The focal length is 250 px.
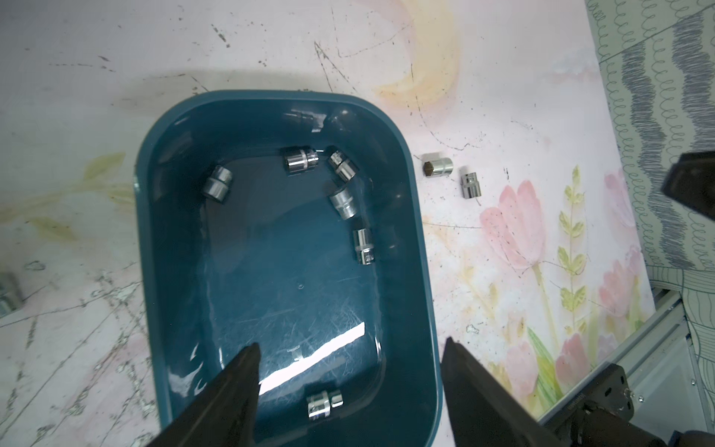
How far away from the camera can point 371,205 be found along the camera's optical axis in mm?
234

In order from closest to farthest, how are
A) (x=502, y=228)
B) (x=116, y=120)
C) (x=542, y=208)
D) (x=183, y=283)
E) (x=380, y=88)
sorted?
1. (x=183, y=283)
2. (x=116, y=120)
3. (x=380, y=88)
4. (x=502, y=228)
5. (x=542, y=208)

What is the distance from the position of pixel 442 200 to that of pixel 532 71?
8.94 inches

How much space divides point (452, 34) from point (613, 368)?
46.6 cm

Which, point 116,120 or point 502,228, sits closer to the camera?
point 116,120

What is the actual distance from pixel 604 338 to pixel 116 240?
57.1cm

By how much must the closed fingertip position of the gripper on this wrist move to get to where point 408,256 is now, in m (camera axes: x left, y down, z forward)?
(-0.042, -0.023, 0.097)

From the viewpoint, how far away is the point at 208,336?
0.592 ft

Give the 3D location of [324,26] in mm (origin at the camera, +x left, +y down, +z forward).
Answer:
(27, -168, 235)

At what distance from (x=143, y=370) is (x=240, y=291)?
0.08 m

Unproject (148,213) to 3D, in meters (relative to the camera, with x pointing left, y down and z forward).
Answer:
(0.102, -0.002, 0.126)

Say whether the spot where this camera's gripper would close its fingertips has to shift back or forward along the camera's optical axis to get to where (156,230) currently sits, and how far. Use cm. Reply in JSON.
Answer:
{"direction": "forward", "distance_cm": 3.6}

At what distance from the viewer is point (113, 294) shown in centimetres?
17.2

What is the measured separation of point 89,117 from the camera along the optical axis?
17.2 cm

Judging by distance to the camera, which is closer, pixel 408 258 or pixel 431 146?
pixel 408 258

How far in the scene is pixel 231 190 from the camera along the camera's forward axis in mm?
197

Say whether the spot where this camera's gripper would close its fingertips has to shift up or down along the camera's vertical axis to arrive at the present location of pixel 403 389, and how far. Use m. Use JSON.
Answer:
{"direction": "down", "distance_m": 0.084}

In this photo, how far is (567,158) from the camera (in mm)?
350

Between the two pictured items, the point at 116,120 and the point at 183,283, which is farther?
the point at 116,120

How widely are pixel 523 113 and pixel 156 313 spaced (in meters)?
0.41

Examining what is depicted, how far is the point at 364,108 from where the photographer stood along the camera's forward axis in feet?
0.56

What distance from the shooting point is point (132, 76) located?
18.2 centimetres

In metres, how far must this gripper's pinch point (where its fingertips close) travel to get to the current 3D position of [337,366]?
0.14

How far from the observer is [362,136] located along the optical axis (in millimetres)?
204

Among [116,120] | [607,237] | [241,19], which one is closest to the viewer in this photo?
[116,120]

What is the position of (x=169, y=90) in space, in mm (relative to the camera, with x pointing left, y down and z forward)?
(138, -90, 189)

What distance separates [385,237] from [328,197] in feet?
0.20
